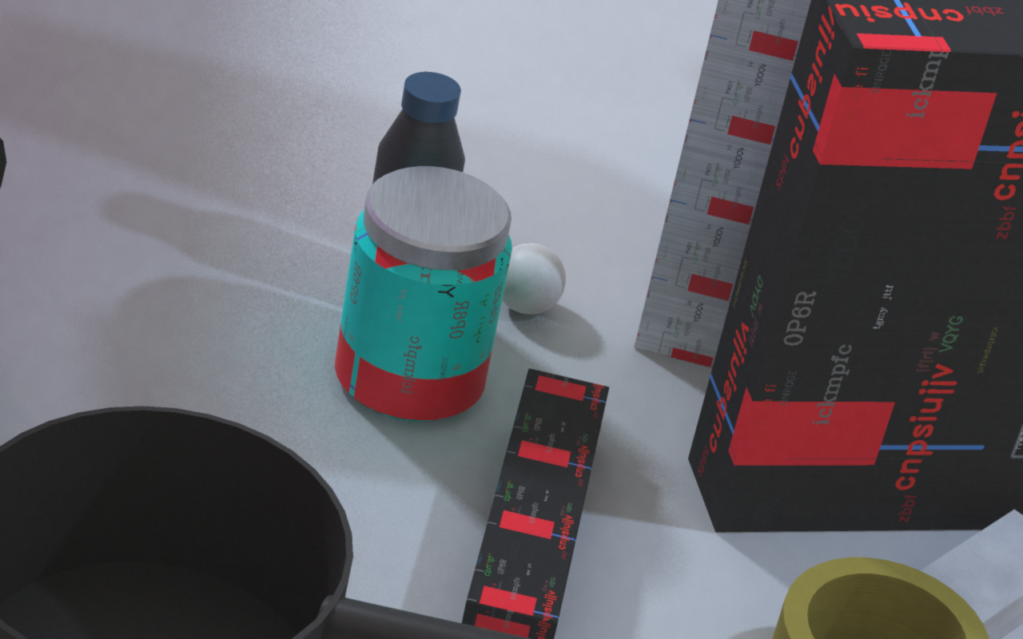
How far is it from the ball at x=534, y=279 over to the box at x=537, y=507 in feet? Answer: approx. 0.6 ft
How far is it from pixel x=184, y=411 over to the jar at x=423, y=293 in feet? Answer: approx. 0.5 ft
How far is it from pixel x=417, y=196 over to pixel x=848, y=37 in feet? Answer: approx. 0.9 ft
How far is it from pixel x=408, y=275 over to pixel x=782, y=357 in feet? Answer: approx. 0.6 ft
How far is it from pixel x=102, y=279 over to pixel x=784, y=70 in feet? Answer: approx. 1.3 ft
